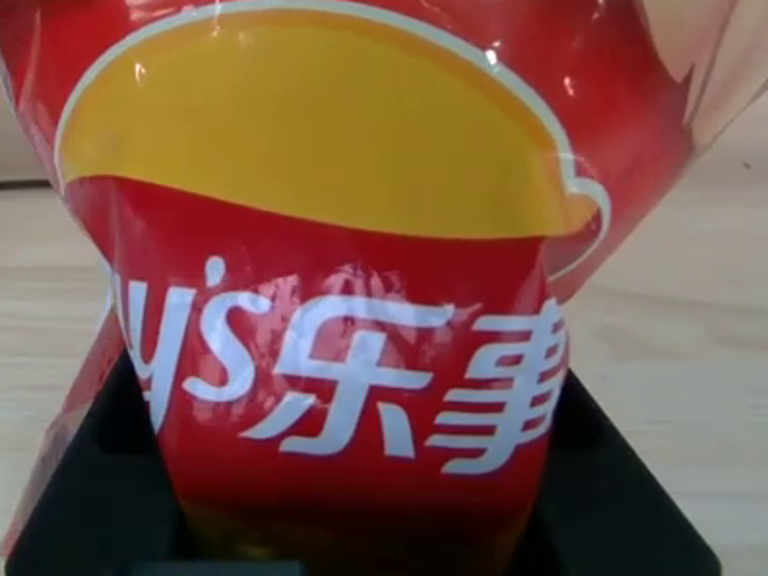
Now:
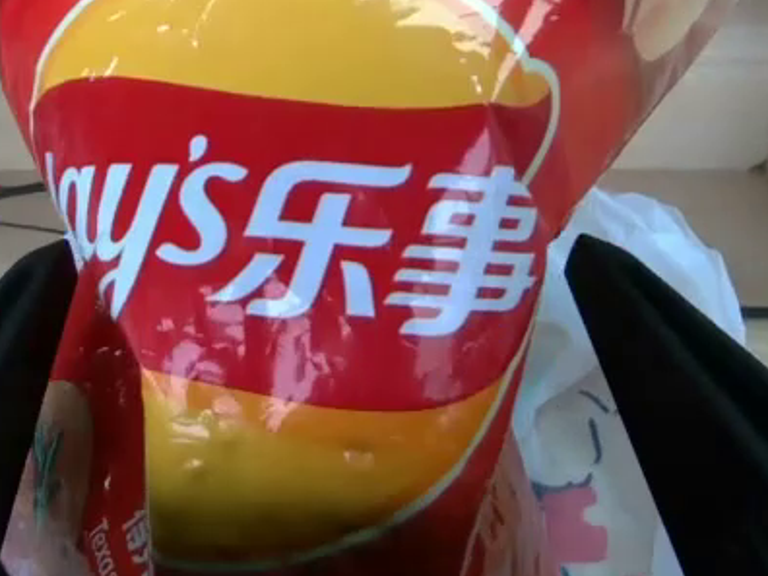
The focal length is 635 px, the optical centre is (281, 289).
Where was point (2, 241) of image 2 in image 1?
out of view
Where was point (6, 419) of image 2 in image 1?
on the gripper
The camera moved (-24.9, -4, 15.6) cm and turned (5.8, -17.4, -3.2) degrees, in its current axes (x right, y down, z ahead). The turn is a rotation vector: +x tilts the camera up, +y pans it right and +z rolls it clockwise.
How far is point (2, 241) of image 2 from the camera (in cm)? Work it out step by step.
Same point in image 1: out of view, so can't triangulate
Depth by eye ~ 44.1 cm
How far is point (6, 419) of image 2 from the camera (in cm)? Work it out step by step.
Same point in image 1: it moves with the camera, so can't triangulate
Depth by eye ~ 8.9 cm
